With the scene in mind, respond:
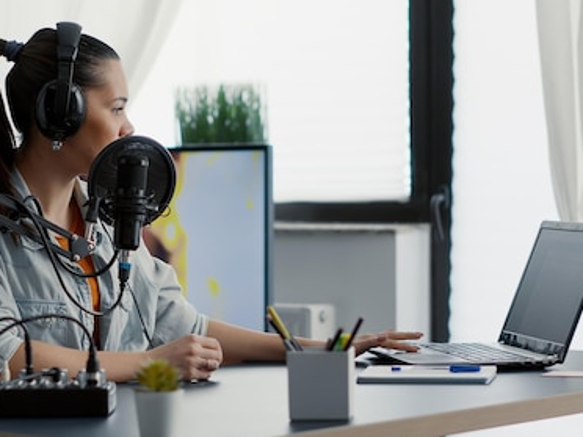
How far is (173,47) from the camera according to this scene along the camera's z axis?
4.13 meters

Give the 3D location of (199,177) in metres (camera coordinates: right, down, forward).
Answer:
(-0.22, -0.10, 3.39)

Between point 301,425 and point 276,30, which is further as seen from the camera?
point 276,30

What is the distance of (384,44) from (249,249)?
2.57 feet

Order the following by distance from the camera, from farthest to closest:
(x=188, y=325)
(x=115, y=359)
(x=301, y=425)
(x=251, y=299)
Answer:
(x=251, y=299)
(x=188, y=325)
(x=115, y=359)
(x=301, y=425)

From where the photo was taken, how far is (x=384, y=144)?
3.79 meters

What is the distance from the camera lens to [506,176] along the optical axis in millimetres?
3596

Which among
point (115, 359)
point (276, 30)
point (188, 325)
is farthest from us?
point (276, 30)

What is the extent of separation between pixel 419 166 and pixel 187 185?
0.67 m

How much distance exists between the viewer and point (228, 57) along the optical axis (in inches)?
158

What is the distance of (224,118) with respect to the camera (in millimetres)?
3575

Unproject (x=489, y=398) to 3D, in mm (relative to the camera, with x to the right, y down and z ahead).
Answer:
(258, 235, 1863)

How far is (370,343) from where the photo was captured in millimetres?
2318

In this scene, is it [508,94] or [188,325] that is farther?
[508,94]

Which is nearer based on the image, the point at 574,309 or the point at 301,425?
the point at 301,425

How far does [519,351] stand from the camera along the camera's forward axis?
2356 mm

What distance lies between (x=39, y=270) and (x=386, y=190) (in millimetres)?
1716

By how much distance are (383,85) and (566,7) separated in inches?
25.8

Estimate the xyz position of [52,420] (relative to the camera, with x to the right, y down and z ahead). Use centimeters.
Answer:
(-29, 24, 168)

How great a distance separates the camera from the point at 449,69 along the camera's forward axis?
3.69 meters

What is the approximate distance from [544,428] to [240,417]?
1.94m

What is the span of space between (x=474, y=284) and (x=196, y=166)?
0.80m

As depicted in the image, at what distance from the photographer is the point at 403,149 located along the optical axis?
3.77 metres
